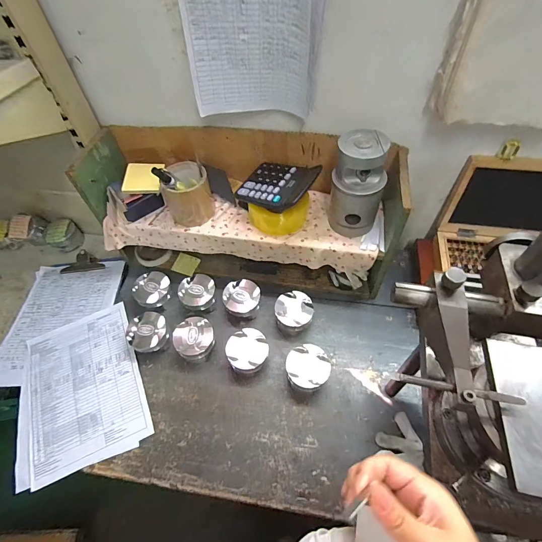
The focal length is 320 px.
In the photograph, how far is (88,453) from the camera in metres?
0.56

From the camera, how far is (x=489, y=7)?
15.65 inches

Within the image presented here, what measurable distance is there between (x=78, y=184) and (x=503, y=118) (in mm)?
730

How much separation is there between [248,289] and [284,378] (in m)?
0.19

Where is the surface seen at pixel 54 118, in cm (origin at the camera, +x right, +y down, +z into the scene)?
(-37.9, -26.8, 56.0)

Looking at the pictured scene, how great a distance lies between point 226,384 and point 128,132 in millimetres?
556

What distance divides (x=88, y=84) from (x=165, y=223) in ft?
0.95

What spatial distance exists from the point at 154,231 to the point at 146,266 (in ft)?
0.53

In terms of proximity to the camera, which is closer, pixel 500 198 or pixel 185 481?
pixel 185 481

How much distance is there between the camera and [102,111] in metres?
0.64

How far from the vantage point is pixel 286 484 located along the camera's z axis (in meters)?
0.53

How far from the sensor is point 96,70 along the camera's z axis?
583 mm

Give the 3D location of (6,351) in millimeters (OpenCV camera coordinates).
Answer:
(-560, 170, 675)

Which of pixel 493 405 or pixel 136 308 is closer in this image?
pixel 493 405

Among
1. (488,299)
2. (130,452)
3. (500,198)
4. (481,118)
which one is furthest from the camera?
(500,198)

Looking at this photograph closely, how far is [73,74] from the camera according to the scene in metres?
0.58

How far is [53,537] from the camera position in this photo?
0.99 metres

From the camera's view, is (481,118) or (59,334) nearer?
(481,118)

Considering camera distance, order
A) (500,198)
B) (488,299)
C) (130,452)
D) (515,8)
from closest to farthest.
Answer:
(488,299) → (515,8) → (130,452) → (500,198)

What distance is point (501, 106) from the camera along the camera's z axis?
1.577 ft

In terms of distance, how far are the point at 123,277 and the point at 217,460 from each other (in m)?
0.47

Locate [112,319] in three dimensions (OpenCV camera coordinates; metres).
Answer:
(-0.351, 0.108, 0.707)

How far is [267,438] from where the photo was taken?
57.2 cm
